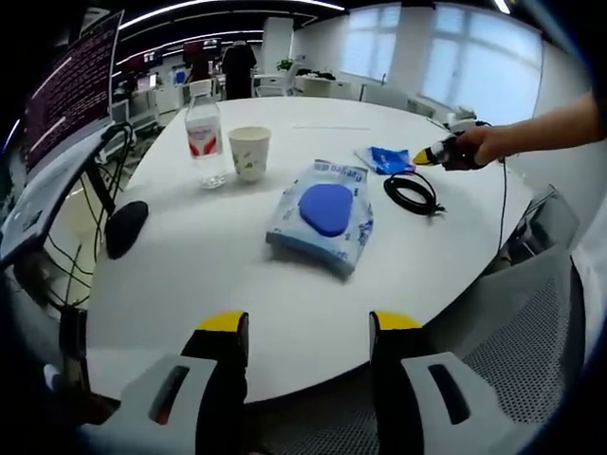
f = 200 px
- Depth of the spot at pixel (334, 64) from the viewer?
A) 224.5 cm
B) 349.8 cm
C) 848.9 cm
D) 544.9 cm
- B
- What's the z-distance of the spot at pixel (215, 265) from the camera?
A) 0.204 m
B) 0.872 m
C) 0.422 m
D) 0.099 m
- A
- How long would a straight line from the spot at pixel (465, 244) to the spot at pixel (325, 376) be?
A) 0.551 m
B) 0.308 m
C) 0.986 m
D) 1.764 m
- B
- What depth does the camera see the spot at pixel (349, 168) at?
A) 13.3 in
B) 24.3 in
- A
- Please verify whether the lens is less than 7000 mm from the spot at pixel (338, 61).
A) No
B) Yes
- B
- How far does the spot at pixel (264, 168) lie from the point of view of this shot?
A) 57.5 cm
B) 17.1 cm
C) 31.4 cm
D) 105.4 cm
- C
